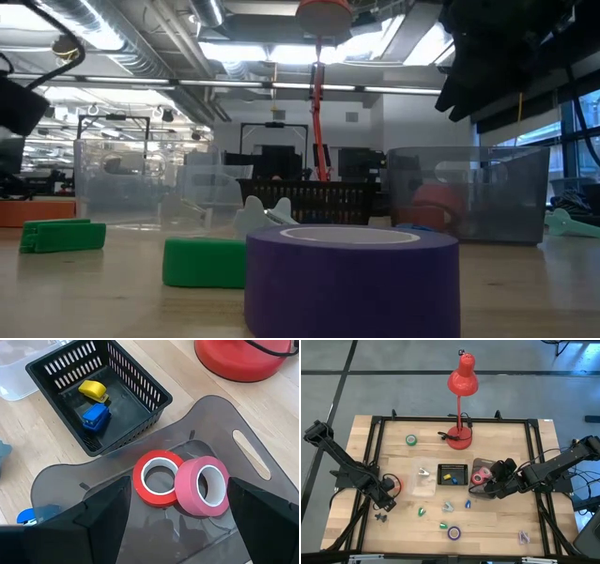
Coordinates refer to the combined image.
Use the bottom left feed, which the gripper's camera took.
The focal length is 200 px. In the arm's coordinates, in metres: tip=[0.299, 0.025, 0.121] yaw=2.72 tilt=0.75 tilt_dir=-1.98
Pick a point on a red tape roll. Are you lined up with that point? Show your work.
Red tape roll: at (158, 478)
Spot straight below the gripper: (173, 511)
Offset right in the image ≈ -0.017 m
Offset up in the image ≈ 0.038 m
Image right, in the arm's axes = (cos(yaw), sin(yaw)) = (cos(2.72), sin(2.72)) = (-0.912, 0.409)
Image up, in the arm's axes = (-sin(yaw), cos(yaw)) = (-0.409, -0.912)
Move = offset right * image right + offset up * image up = -0.017 * (-0.912, 0.409) + 0.038 * (-0.409, -0.912) = (0.000, -0.042) m
Goal = tip + move = (0.299, 0.025) + (0.000, -0.042) = (0.299, -0.017) m
Length of the move = sqrt(0.000^2 + (-0.042)^2) = 0.042 m
Lined up (within 0.02 m)? 0.042 >= 0.02, so no
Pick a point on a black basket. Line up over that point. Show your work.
Black basket: at (141, 386)
Spot straight below the gripper: (173, 511)
Offset right in the image ≈ -0.039 m
Offset up in the image ≈ 0.153 m
Image right, in the arm's axes = (cos(yaw), sin(yaw)) = (cos(2.72), sin(2.72)) = (-0.912, 0.409)
Image up, in the arm's axes = (-sin(yaw), cos(yaw)) = (-0.409, -0.912)
Move = offset right * image right + offset up * image up = -0.039 * (-0.912, 0.409) + 0.153 * (-0.409, -0.912) = (-0.027, -0.155) m
Goal = tip + move = (0.299, 0.025) + (-0.027, -0.155) = (0.272, -0.130) m
Length of the move = sqrt((-0.027)^2 + (-0.155)^2) = 0.157 m
Lined up before the move (within 0.02 m)? 0.157 >= 0.02, so no
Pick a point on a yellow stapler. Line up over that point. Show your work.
Yellow stapler: at (93, 390)
Spot straight below the gripper: (173, 511)
Offset right in the image ≈ -0.105 m
Offset up in the image ≈ 0.153 m
Image right, in the arm's axes = (cos(yaw), sin(yaw)) = (cos(2.72), sin(2.72)) = (-0.912, 0.409)
Image up, in the arm's axes = (-sin(yaw), cos(yaw)) = (-0.409, -0.912)
Move = offset right * image right + offset up * image up = -0.105 * (-0.912, 0.409) + 0.153 * (-0.409, -0.912) = (0.033, -0.182) m
Goal = tip + move = (0.299, 0.025) + (0.033, -0.182) = (0.332, -0.157) m
Length of the move = sqrt(0.033^2 + (-0.182)^2) = 0.185 m
Lined up before the move (within 0.02 m)? 0.185 >= 0.02, so no
